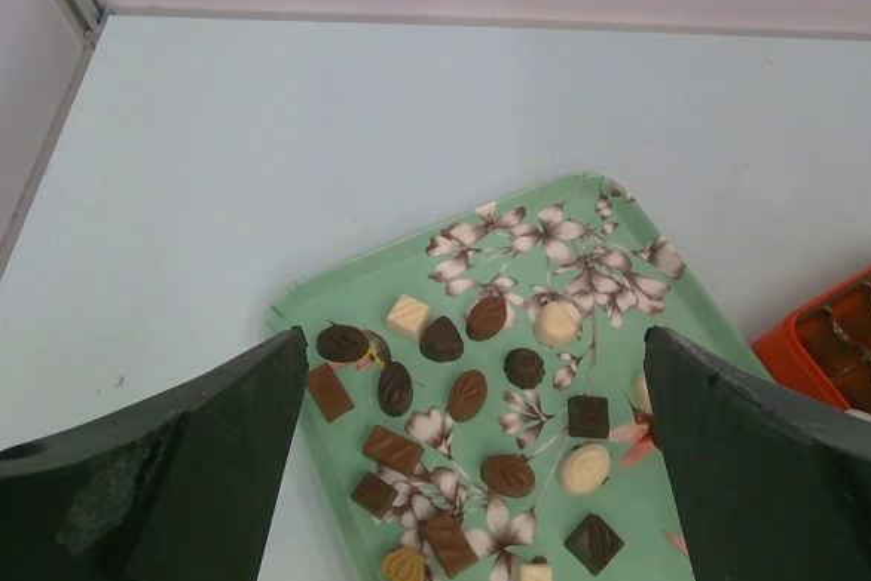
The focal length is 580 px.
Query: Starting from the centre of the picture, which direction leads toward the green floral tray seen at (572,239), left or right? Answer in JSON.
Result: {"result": "right"}
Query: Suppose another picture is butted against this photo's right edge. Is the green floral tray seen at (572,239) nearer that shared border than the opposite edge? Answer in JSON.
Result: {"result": "yes"}
